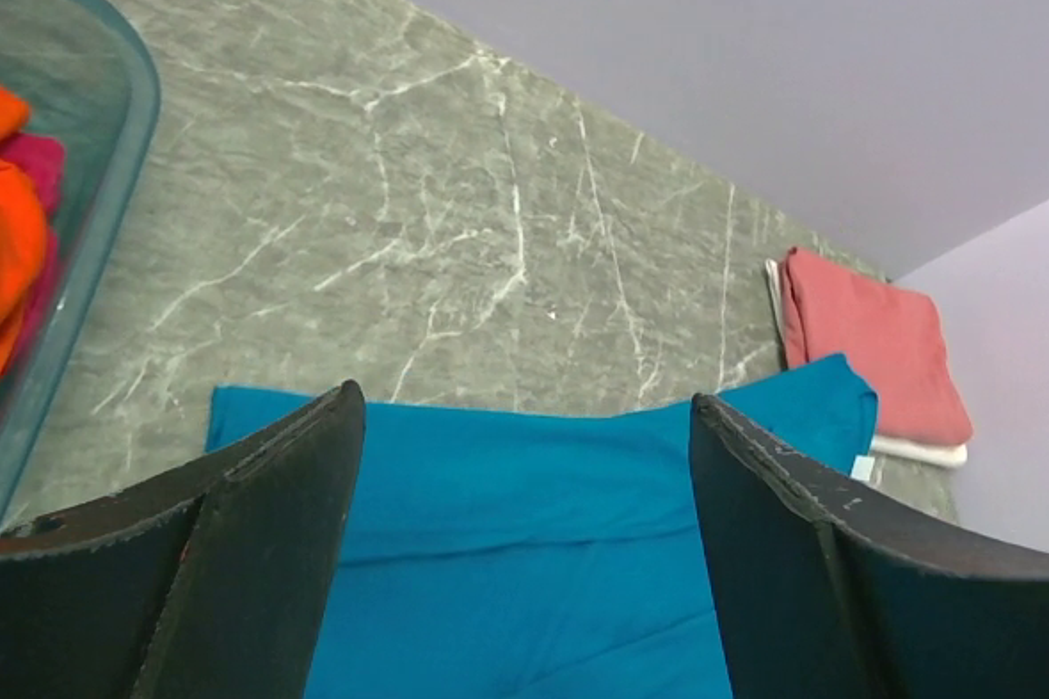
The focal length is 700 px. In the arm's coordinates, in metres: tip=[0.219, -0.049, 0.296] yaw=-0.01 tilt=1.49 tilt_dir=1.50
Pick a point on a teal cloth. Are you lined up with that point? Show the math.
Teal cloth: at (521, 598)
Spot straight below the gripper: (206, 614)
Error right in the picture ≈ 0.185 m
Error up in the picture ≈ 0.033 m
Picture right, in the arm's axes = (cos(yaw), sin(yaw)) = (cos(-0.01), sin(-0.01)) = (1.000, -0.010)
Picture up, in the arm's axes = (-sin(yaw), cos(yaw)) = (0.010, 1.000)
Move = error right × picture right + error up × picture up = 0.185 × (1.000, -0.010) + 0.033 × (0.010, 1.000) = (0.185, 0.031) m
New position = tip + move = (0.219, -0.049) + (0.185, 0.031) = (0.404, -0.018) m
Distance to move = √(0.185² + 0.031²) = 0.188 m
Lined up (within 0.02 m)? 0.188 ≥ 0.02, so no
